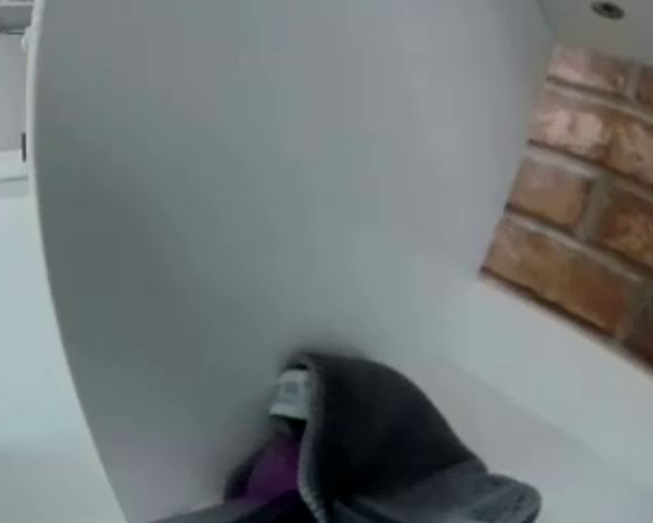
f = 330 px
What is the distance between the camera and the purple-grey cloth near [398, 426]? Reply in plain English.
The purple-grey cloth near [398, 426] lies at roughly 0.117 m from the camera.
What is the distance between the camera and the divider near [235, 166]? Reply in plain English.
The divider near [235, 166] lies at roughly 0.069 m from the camera.
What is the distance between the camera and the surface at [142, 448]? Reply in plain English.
The surface at [142, 448] lies at roughly 0.074 m from the camera.
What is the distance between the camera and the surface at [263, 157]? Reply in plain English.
The surface at [263, 157] lies at roughly 0.073 m from the camera.
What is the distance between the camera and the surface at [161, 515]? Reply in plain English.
The surface at [161, 515] lies at roughly 0.089 m from the camera.
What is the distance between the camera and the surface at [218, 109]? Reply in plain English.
The surface at [218, 109] lies at roughly 0.062 m from the camera.
